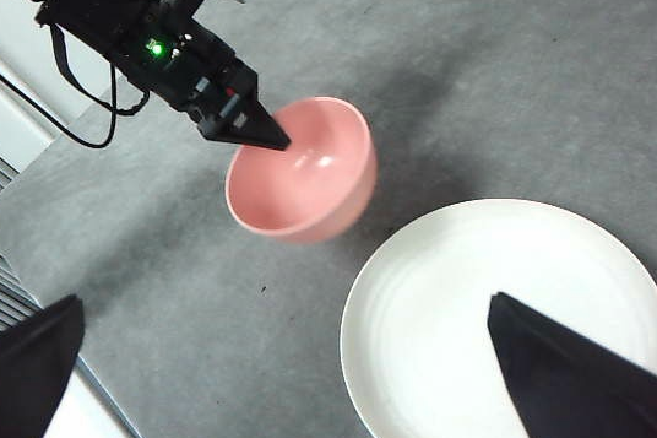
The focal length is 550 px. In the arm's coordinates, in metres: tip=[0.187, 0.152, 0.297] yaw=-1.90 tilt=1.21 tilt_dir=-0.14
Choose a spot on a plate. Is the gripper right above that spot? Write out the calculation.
Plate: at (435, 334)
Going straight down, the gripper lands: below the picture
Error right in the picture ≈ -0.014 m
Error up in the picture ≈ 0.134 m
Picture right, in the arm's axes = (cos(yaw), sin(yaw)) = (cos(-1.90), sin(-1.90)) = (-0.323, -0.946)
Picture up, in the arm's axes = (-sin(yaw), cos(yaw)) = (0.946, -0.323)
Move = error right × picture right + error up × picture up = -0.014 × (-0.323, -0.946) + 0.134 × (0.946, -0.323) = (0.131, -0.030) m
Target = tip + move = (0.187, 0.152) + (0.131, -0.030) = (0.318, 0.122) m
Distance to move = √(0.131² + (-0.030)²) = 0.134 m
Lined up (within 0.02 m)? 0.134 ≥ 0.02, so no
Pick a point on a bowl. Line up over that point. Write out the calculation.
Bowl: at (308, 185)
Going straight down, the gripper lands: below the picture
Error right in the picture ≈ -0.082 m
Error up in the picture ≈ 0.257 m
Picture right, in the arm's axes = (cos(yaw), sin(yaw)) = (cos(-1.90), sin(-1.90)) = (-0.323, -0.946)
Picture up, in the arm's axes = (-sin(yaw), cos(yaw)) = (0.946, -0.323)
Move = error right × picture right + error up × picture up = -0.082 × (-0.323, -0.946) + 0.257 × (0.946, -0.323) = (0.270, -0.005) m
Target = tip + move = (0.187, 0.152) + (0.270, -0.005) = (0.457, 0.147) m
Distance to move = √(0.270² + (-0.005)²) = 0.270 m
Lined up already (within 0.02 m)? 0.270 ≥ 0.02, so no
